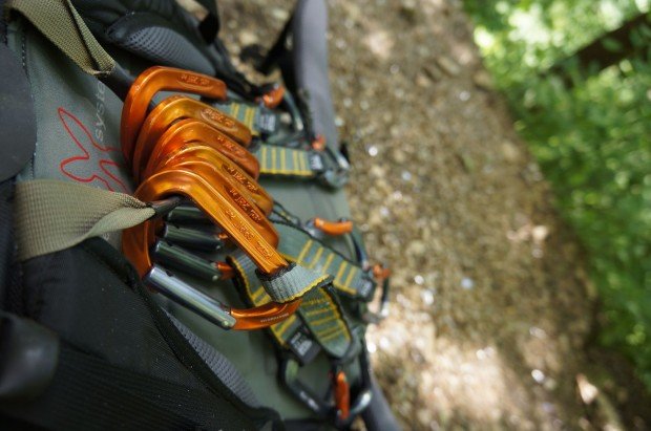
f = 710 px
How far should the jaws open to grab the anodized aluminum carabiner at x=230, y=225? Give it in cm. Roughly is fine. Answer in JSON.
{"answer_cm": 6}
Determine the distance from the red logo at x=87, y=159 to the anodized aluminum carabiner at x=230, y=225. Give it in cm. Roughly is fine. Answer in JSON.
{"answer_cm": 8}
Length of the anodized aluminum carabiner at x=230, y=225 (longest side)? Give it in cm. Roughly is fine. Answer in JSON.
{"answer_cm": 9}
